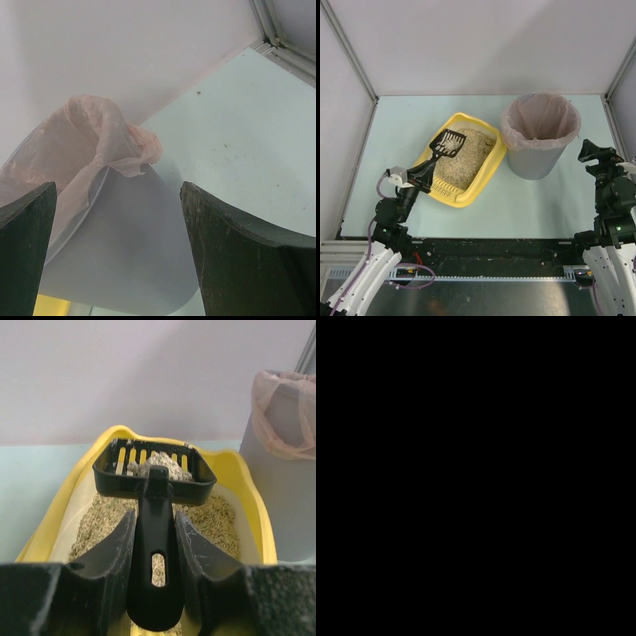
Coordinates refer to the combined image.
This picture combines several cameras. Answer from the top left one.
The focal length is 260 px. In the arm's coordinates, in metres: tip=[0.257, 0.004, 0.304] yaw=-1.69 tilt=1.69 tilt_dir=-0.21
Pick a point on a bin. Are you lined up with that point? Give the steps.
Bin: at (123, 237)
Where the gripper would land if lowered straight down: (275, 313)
Offset right in the image ≈ -0.069 m
Offset up in the image ≈ 0.038 m
Image right, in the arm's axes = (cos(yaw), sin(yaw)) = (cos(-1.69), sin(-1.69)) = (-0.119, -0.993)
Image up, in the arm's axes = (-sin(yaw), cos(yaw)) = (0.993, -0.119)
Move = offset right × image right + offset up × image up = -0.069 × (-0.119, -0.993) + 0.038 × (0.993, -0.119) = (0.046, 0.064) m
Target = tip + move = (0.257, 0.004) + (0.046, 0.064) = (0.303, 0.068) m
Length of the move = √(0.046² + 0.064²) = 0.079 m
Lined up (within 0.02 m)? 0.079 ≥ 0.02, so no
